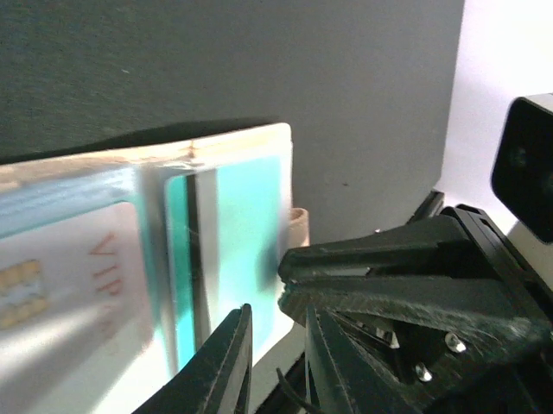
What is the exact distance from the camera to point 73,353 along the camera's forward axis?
0.242 ft

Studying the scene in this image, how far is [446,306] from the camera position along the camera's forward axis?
0.113 metres

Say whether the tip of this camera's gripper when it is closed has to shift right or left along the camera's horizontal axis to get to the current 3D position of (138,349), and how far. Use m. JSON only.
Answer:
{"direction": "left", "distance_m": 0.038}

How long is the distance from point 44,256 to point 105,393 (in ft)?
0.133

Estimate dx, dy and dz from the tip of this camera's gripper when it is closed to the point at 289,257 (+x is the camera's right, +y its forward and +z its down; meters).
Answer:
(0.004, 0.045, -0.013)

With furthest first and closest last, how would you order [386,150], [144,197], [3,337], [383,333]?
[386,150], [383,333], [144,197], [3,337]

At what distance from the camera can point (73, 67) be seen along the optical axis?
2.94 inches

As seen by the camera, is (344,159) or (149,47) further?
(344,159)

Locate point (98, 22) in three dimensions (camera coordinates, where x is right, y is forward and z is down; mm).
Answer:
(-41, 78, -43)

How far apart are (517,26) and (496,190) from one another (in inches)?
19.97

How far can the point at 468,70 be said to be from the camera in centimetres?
51.9

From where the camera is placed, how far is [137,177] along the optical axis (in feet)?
0.269

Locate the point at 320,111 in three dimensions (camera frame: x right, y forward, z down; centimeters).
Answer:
(2.2, 17.4, -5.1)

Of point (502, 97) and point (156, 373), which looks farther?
point (502, 97)

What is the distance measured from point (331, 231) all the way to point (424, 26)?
23.8 cm

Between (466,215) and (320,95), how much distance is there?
0.092 meters

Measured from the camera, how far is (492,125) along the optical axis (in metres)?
0.545

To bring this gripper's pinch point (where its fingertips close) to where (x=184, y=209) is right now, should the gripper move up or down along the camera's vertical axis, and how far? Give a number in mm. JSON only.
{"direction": "up", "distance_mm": 33}

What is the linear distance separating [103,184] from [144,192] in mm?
10

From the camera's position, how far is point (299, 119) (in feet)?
0.517

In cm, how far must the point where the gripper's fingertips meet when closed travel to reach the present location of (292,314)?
3.7

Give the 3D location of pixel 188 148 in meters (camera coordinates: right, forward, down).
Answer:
(-0.025, 0.097, -0.017)

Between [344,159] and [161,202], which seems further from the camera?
[344,159]

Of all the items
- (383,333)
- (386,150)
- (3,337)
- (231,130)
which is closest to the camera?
(3,337)

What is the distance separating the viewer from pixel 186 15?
0.317 ft

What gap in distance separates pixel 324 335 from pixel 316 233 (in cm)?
12.3

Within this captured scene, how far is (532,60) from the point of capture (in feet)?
1.634
